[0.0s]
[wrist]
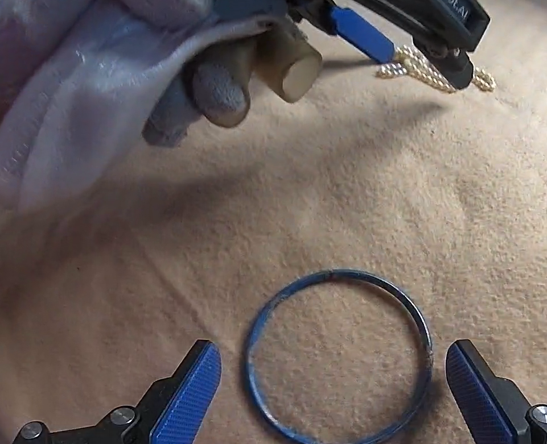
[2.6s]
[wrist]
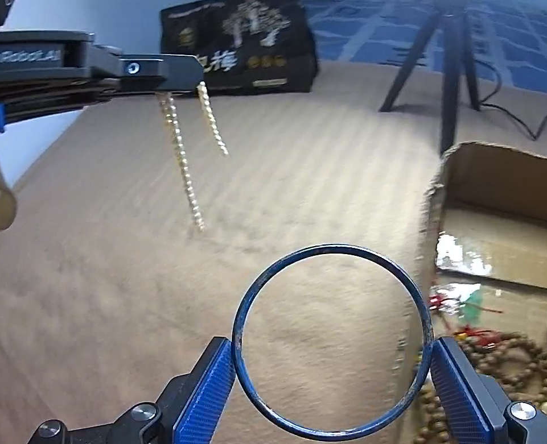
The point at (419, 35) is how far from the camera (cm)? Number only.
32.0

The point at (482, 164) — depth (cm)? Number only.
24.2

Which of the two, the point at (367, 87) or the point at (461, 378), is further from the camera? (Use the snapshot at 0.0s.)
point at (367, 87)

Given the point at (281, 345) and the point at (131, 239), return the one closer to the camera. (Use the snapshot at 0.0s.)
point at (281, 345)

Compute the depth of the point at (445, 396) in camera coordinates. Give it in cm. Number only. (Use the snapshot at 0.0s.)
10.4

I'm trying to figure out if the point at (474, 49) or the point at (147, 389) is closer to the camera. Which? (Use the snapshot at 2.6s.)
point at (147, 389)

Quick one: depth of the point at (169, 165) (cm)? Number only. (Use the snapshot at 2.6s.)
41.1

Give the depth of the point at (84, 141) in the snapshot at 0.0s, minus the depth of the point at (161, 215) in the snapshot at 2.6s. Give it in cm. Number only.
-24.2

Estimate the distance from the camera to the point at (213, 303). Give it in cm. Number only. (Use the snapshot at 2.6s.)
26.4

